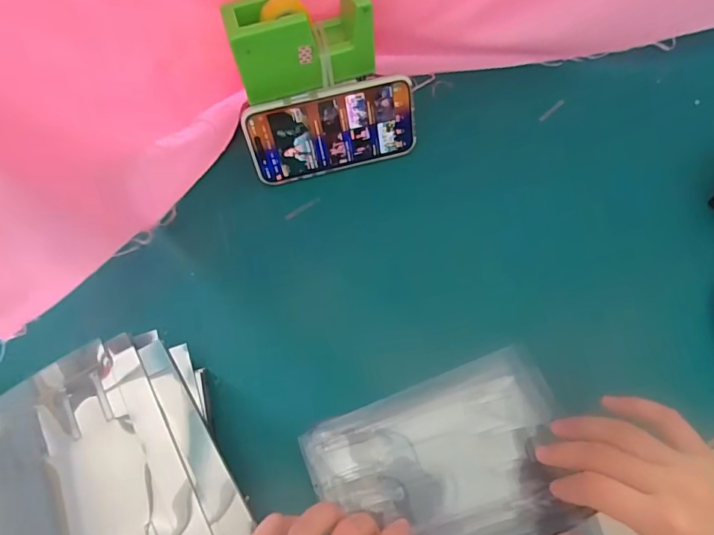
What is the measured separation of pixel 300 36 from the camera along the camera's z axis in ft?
1.28

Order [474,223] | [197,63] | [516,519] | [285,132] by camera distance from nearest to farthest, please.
[516,519] → [285,132] → [197,63] → [474,223]

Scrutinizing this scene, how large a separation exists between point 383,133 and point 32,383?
367 mm

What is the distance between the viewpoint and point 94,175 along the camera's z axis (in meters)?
0.39

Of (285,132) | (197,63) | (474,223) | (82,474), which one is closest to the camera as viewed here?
(82,474)

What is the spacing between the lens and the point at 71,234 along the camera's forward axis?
0.35m

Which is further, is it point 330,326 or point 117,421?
point 330,326

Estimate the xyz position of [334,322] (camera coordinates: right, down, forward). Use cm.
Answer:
(-2.6, 6.5, 52.9)

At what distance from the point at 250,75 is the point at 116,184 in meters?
0.16

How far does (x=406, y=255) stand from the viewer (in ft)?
1.81

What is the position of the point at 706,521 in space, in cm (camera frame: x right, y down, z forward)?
(18.1, 13.1, 23.0)

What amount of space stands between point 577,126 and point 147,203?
0.44m

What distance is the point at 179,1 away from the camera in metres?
0.44

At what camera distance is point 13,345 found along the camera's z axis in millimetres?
332

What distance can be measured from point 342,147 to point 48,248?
265 millimetres

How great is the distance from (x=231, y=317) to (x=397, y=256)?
0.21m

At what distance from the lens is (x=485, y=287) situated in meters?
0.52

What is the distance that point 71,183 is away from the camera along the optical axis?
0.37 m

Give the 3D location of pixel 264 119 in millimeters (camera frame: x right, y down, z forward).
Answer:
(-85, -137, 412)

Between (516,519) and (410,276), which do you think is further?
(410,276)

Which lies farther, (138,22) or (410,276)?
(410,276)

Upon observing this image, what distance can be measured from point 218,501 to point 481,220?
1.292 feet

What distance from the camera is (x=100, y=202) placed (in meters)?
0.39
